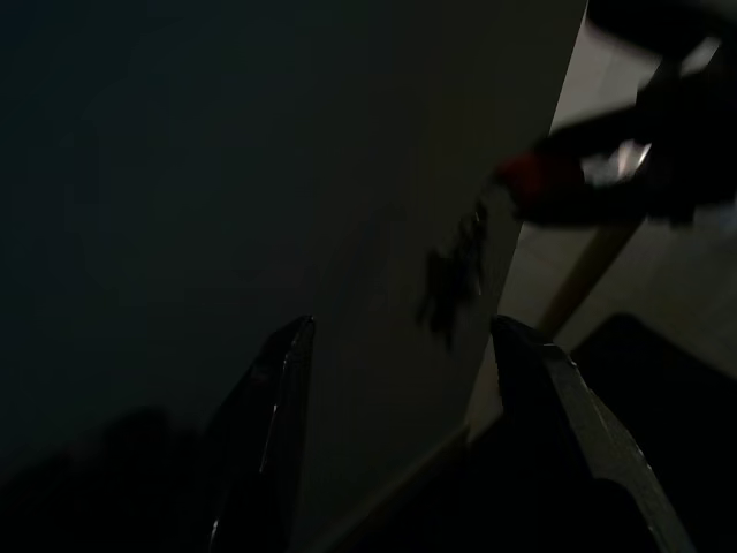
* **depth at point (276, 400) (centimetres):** 7.9
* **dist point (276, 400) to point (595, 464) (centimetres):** 5.2
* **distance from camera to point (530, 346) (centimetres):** 8.7
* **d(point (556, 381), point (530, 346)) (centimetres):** 1.1
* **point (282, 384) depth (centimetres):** 8.3
